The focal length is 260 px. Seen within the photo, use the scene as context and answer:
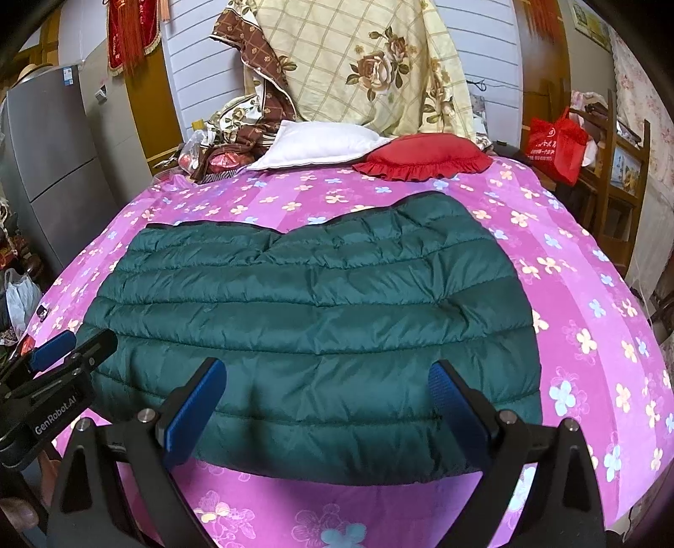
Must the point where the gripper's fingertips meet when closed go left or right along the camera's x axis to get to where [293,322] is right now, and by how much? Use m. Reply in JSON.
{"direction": "left", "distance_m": 0.022}

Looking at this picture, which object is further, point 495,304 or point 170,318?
point 170,318

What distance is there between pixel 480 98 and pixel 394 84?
44.4 centimetres

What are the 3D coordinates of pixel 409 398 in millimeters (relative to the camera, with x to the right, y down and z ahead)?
(47, 62, 130)

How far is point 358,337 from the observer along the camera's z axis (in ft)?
0.525

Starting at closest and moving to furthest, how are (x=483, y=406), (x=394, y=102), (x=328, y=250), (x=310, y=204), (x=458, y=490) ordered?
(x=483, y=406) → (x=458, y=490) → (x=328, y=250) → (x=310, y=204) → (x=394, y=102)

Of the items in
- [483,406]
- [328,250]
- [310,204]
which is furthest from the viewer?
[310,204]

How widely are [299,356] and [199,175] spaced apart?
1.034 m

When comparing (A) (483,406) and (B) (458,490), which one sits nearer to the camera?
(A) (483,406)

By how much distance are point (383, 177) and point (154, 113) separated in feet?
4.509

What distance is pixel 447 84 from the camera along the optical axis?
631 mm

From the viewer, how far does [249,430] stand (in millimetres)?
130

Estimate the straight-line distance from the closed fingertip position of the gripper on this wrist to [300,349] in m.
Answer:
0.033

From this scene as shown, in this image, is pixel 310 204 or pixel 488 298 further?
pixel 310 204

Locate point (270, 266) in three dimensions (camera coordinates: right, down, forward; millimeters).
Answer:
(-45, -17, 208)

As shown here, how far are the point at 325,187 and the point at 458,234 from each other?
17.24 inches

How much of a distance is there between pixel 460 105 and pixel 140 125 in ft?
5.440

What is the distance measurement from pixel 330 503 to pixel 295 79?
3.893 ft

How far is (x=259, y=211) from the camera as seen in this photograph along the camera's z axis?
0.531 metres

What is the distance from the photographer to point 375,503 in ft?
0.465

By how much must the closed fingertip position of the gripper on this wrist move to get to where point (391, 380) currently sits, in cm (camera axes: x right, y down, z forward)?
(3.7, 1.6, 0.8)

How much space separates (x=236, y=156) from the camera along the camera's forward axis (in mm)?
877

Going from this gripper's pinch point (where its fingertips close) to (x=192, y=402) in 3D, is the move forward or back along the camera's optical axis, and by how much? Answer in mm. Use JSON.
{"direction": "back", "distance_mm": 54}

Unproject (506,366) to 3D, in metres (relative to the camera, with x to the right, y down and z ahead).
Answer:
(0.113, 0.049, 0.127)

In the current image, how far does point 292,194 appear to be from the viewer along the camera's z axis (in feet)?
1.878

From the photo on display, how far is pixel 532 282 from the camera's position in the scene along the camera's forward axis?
0.914 feet

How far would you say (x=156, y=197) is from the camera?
2.631ft
